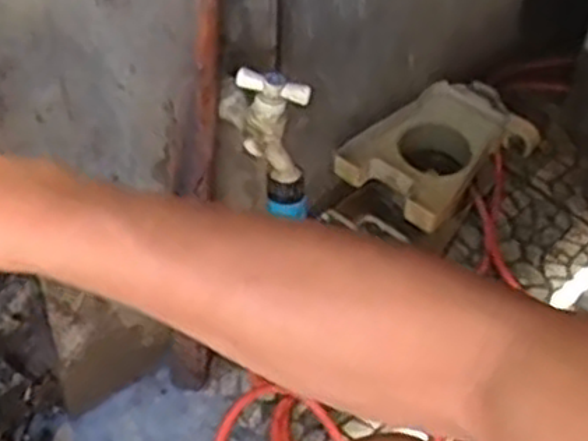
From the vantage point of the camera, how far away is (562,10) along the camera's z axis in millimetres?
1315

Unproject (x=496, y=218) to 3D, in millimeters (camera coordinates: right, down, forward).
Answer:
(282, -4, 1255)

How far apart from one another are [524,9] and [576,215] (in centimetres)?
31.3

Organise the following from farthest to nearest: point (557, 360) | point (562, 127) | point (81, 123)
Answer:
point (562, 127)
point (81, 123)
point (557, 360)

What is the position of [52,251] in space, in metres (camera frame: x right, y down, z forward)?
(-0.110, 0.014, 0.409)

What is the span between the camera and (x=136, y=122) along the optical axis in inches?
30.82

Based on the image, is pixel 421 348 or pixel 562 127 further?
pixel 562 127

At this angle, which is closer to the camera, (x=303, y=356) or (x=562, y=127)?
(x=303, y=356)

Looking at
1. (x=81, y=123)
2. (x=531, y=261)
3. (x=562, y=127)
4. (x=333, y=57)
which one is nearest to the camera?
(x=81, y=123)

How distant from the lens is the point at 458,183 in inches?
44.41

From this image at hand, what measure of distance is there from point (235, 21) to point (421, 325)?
18.72 inches

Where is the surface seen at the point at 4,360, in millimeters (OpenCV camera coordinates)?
(-266, 128, 831)

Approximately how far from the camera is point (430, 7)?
3.731 feet

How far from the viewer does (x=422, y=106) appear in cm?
123.7

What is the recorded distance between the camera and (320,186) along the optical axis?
3.867 feet

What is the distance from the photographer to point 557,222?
123.3 cm

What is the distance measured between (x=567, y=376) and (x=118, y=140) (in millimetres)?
506

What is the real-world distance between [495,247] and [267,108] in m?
0.549

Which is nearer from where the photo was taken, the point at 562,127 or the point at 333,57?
the point at 333,57

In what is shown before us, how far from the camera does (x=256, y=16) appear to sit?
0.820 meters

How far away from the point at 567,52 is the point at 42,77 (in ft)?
3.173

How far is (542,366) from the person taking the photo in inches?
14.58

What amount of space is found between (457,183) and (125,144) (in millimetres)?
493
